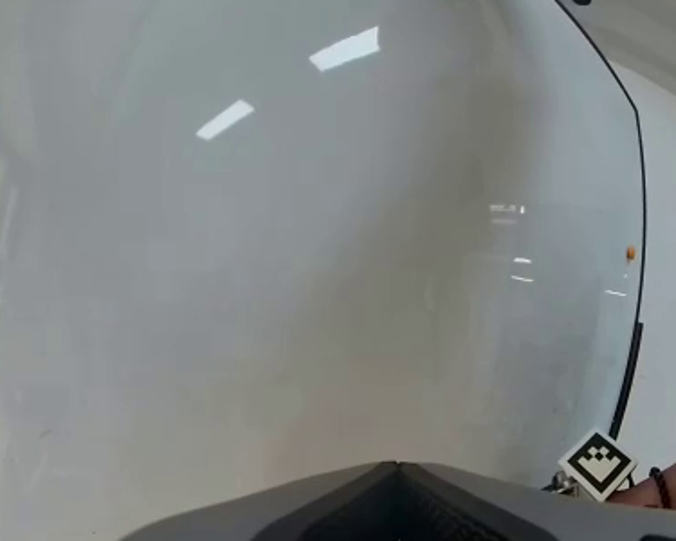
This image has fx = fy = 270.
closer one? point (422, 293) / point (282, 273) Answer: Point (282, 273)
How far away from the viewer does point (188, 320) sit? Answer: 165 mm
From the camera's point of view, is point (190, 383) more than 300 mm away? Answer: No
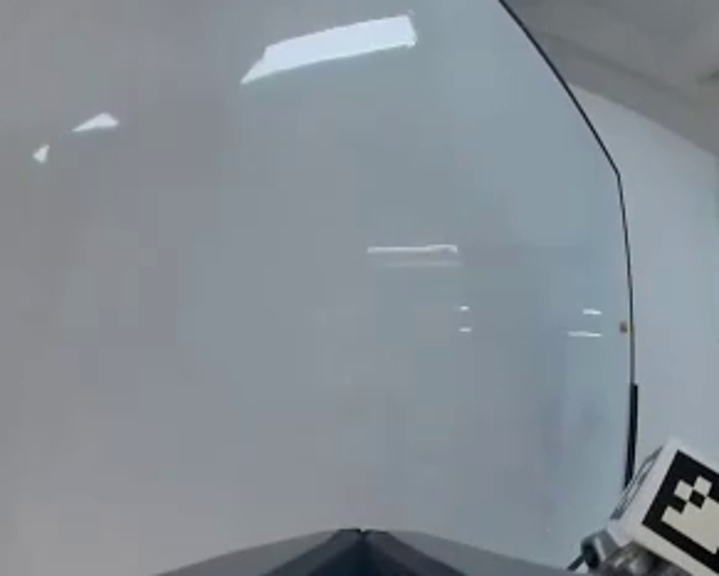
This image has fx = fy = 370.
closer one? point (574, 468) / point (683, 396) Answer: Point (574, 468)
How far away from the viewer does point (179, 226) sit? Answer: 184 mm
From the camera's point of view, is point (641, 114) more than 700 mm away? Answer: Yes
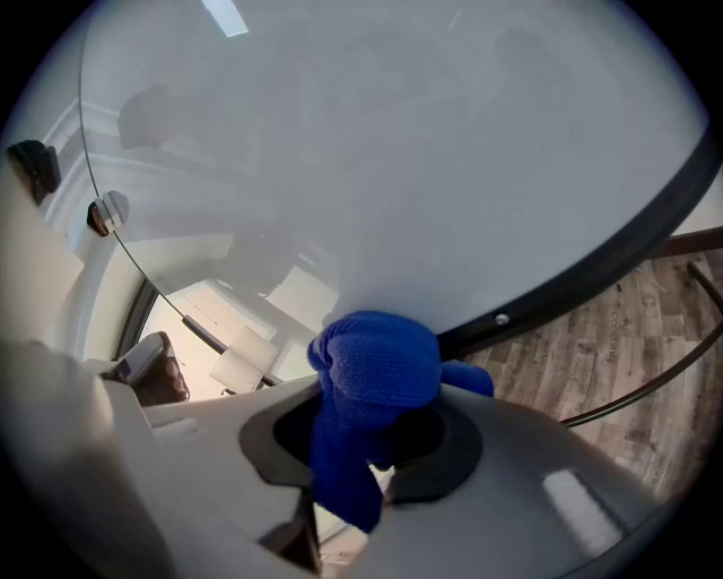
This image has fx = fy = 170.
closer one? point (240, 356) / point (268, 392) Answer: Point (268, 392)
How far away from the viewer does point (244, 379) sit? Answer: 297 mm
